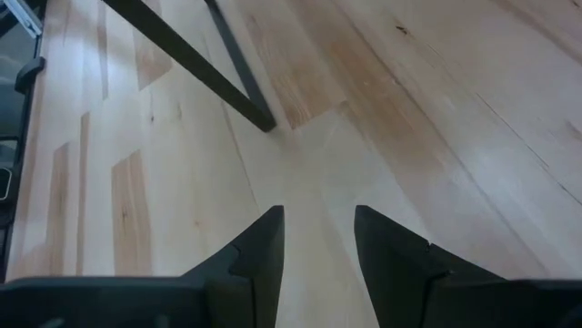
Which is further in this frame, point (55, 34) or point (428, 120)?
point (55, 34)

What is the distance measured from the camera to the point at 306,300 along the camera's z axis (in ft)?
0.550

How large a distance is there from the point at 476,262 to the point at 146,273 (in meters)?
0.215

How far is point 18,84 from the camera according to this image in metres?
0.432

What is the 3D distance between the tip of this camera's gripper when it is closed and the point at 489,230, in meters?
0.095

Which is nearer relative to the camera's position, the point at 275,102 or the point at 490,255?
the point at 490,255

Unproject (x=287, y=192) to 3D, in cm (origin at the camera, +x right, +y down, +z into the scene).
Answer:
(-0.3, 1.8, 19.7)

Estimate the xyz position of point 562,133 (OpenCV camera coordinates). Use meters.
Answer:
(0.137, -0.016, 0.148)

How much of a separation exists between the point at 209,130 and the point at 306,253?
133mm

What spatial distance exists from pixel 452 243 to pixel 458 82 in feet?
0.318

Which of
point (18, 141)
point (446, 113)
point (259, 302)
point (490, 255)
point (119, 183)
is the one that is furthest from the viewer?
point (18, 141)

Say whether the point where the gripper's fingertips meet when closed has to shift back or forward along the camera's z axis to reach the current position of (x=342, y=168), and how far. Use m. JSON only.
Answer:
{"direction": "forward", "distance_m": 0.079}

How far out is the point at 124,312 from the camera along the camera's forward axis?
0.037 m

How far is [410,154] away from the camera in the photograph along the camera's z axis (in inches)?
6.87

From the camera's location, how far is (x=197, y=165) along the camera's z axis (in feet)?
0.784

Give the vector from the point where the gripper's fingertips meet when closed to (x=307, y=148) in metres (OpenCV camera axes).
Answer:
(0.000, -0.031, 0.095)

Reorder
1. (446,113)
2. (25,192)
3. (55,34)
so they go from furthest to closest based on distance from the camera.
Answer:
(55,34), (25,192), (446,113)

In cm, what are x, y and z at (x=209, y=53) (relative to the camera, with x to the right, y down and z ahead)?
(-8.0, -11.0, 28.7)

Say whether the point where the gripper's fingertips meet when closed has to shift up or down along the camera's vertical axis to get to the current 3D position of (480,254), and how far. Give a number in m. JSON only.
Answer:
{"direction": "down", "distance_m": 0.025}

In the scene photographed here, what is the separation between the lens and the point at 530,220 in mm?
140

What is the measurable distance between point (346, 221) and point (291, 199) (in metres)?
0.040

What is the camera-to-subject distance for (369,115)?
0.194m

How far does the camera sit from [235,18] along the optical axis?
0.955ft

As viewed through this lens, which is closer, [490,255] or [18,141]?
[490,255]

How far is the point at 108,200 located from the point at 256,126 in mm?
162

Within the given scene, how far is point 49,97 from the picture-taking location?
39.1cm

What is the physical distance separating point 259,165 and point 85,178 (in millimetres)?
201
